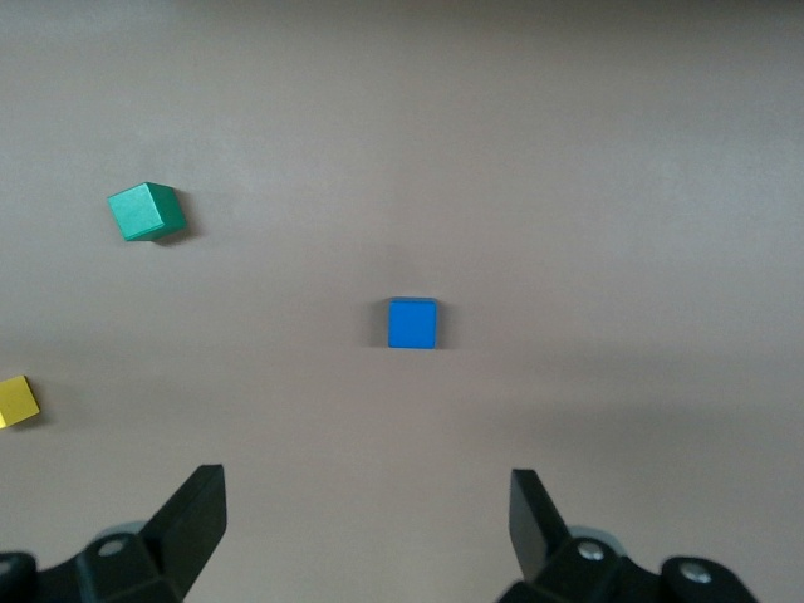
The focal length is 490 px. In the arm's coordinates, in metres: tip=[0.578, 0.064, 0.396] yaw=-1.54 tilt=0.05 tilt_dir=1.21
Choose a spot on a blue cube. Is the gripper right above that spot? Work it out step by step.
Blue cube: at (413, 322)
Spot straight below the gripper: (408, 328)
Offset right in the image ≈ 0.006 m
Offset up in the image ≈ 0.007 m
Image right, in the arm's axes = (cos(yaw), sin(yaw)) = (cos(-1.54), sin(-1.54)) = (0.031, -1.000)
Image up, in the arm's axes = (-sin(yaw), cos(yaw)) = (1.000, 0.031)
Move = offset right × image right + offset up × image up = 0.006 × (0.031, -1.000) + 0.007 × (1.000, 0.031) = (0.007, -0.006) m
Target = tip + move = (0.578, 0.064) + (0.007, -0.006) = (0.585, 0.058) m
Distance to move = √(0.007² + (-0.006)²) = 0.009 m
Lined up (within 0.02 m)? 0.009 < 0.02, so yes
